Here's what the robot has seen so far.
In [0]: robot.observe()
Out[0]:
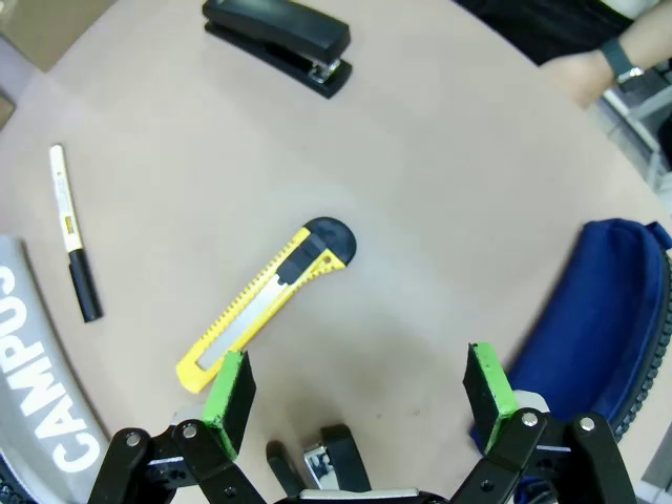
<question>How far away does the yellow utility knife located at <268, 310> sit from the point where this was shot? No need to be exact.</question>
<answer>236 mm</answer>
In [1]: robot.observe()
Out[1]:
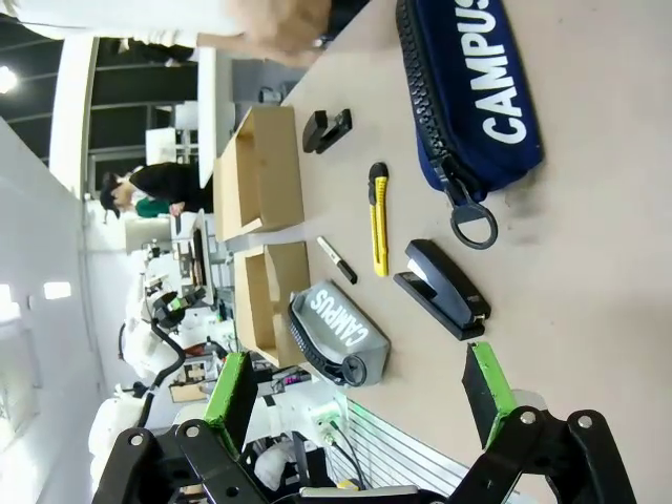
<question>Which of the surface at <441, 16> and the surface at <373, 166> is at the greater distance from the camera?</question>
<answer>the surface at <373, 166></answer>
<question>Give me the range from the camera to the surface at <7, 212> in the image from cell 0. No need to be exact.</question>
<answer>223 mm</answer>
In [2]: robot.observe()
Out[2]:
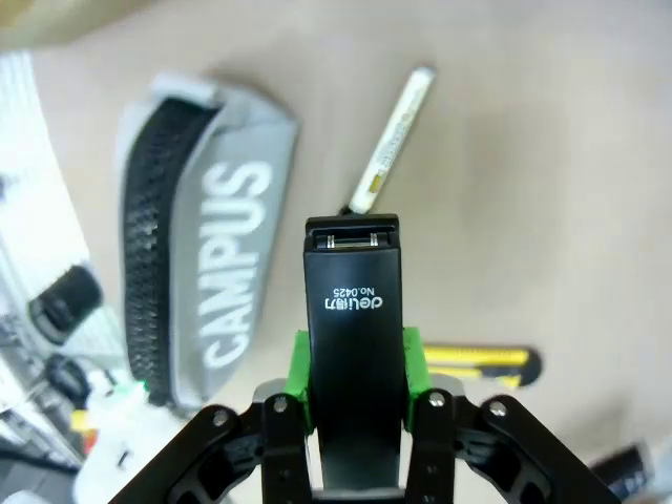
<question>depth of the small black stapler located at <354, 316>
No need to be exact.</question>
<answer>115 mm</answer>
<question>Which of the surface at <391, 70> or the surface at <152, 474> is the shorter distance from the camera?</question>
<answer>the surface at <152, 474></answer>
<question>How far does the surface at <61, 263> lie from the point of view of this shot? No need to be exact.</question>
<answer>487 mm</answer>
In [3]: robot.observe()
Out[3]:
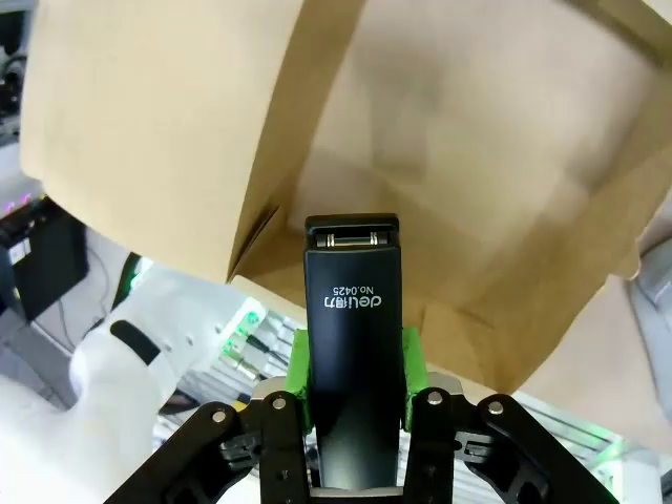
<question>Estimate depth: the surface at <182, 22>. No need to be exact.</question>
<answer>147 mm</answer>
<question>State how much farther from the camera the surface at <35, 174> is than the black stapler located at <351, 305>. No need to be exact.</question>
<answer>103 mm</answer>
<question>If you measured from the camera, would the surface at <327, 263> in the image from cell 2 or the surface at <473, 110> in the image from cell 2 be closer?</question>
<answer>the surface at <327, 263> in the image from cell 2</answer>
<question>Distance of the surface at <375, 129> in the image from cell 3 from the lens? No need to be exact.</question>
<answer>234 mm</answer>
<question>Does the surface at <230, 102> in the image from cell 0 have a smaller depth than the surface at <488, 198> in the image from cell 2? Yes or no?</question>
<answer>no</answer>
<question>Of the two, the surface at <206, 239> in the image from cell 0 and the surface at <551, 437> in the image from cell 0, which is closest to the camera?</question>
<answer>the surface at <551, 437> in the image from cell 0</answer>
